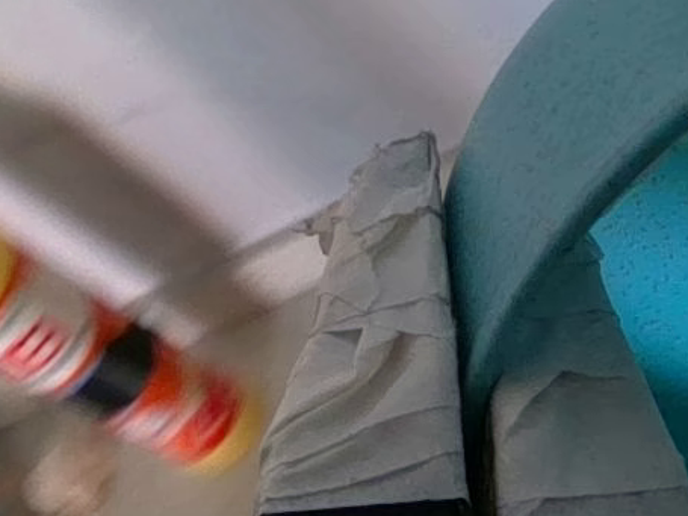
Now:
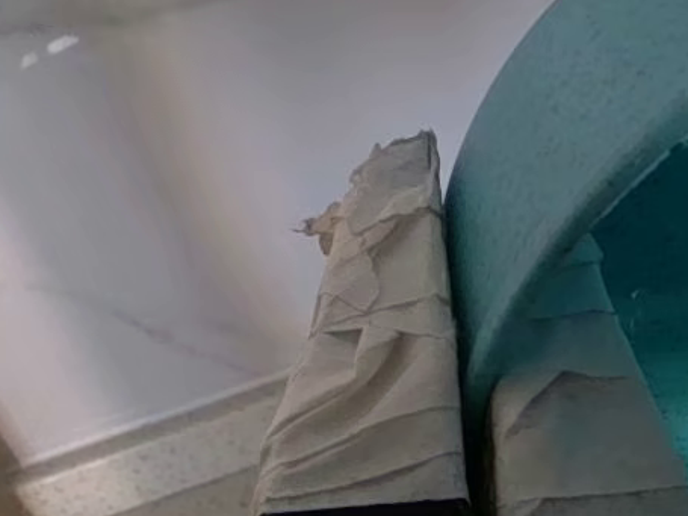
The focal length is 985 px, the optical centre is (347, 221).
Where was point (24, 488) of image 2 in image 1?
[238, 273]
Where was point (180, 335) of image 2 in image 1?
[358, 115]
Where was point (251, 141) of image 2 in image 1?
out of view
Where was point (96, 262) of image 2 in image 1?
[259, 64]
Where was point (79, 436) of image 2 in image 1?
[280, 217]
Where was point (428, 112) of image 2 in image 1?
out of view
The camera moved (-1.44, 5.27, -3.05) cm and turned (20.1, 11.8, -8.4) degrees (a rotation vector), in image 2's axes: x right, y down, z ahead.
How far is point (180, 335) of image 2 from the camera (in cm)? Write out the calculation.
Match in image 1: (358, 115)
Lens distortion: small
Without the rotation = (358, 115) rotated by (-20.1, -11.8, 8.4) degrees = (139, 454)
Parallax in y = 454 - 335 = 119 px
Pixels from centre = 454 - 221 = 233 px
Depth = (focal length * move down - pixels from centre * move ahead) / parallax = (985 * 5.27 - 233 * (-3.05)) / 119 = (5190.95 - (-710.65)) / 119 = 5901.6 / 119 = 49.6 cm
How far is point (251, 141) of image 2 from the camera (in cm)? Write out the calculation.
Match in image 1: out of view, so can't triangulate
Depth by eye ~ 43.7 cm
